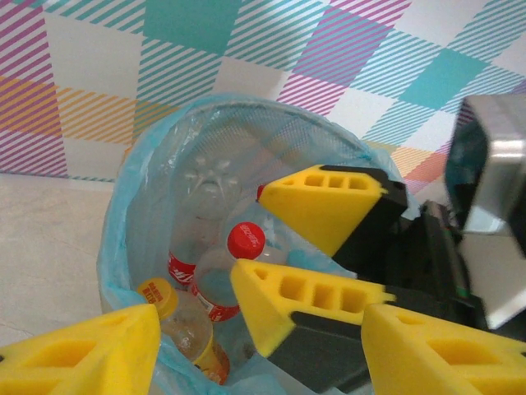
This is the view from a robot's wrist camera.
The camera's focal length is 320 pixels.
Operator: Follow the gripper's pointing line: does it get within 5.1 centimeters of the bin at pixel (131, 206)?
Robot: nope
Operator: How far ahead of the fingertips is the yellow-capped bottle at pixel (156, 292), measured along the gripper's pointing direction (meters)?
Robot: about 0.130 meters
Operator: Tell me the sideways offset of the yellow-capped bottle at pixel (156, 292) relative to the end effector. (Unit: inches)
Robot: left 3.2 inches
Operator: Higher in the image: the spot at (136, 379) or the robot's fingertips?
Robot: the robot's fingertips
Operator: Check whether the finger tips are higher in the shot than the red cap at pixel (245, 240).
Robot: nope
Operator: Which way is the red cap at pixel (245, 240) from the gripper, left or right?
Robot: left
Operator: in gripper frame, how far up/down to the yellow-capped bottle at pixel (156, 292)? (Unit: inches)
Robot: down 4.2 inches
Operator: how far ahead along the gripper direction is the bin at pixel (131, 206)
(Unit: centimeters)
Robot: about 10.9 centimeters
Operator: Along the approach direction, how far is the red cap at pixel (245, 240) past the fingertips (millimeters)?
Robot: about 152 millimeters
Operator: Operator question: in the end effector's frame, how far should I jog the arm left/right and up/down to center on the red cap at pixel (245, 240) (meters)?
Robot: left 0.011 meters; down 0.073 meters
